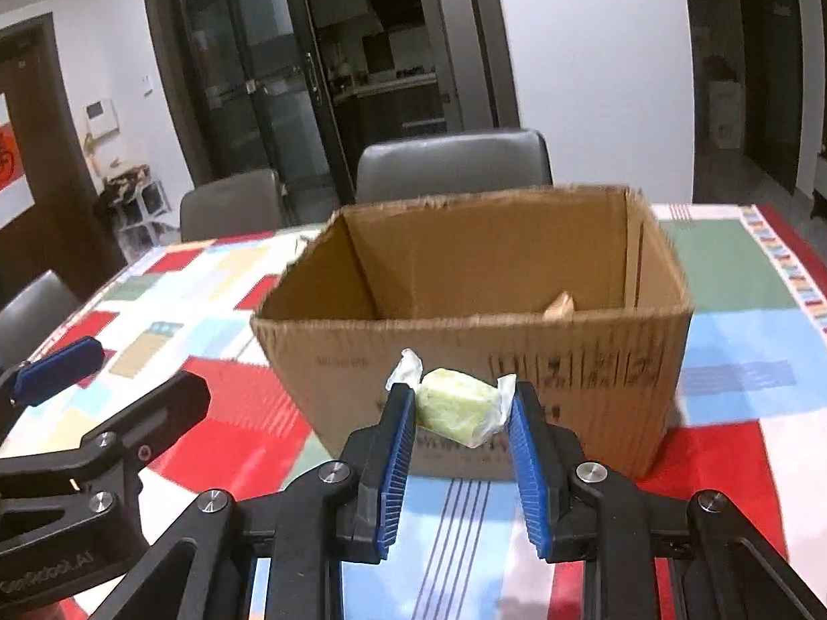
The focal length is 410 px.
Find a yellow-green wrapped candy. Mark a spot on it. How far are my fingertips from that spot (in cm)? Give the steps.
Where the fingertips would meet: pixel (464, 397), depth ≈ 12.9 cm
Yellow-green wrapped candy: pixel (456, 405), depth ≈ 11.1 cm
Ahead = object depth - fingertip depth = 11.1 - 12.9 = -1.8 cm
Right of the fingertips ≈ -0.3 cm
Down from the fingertips ≈ -0.3 cm
Distance = sqrt(ahead^2 + right^2 + down^2) = sqrt((-1.8)^2 + (-0.3)^2 + (-0.3)^2) = 1.8 cm
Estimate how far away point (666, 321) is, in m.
0.161
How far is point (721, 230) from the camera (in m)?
0.490
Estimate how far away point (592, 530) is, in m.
0.063
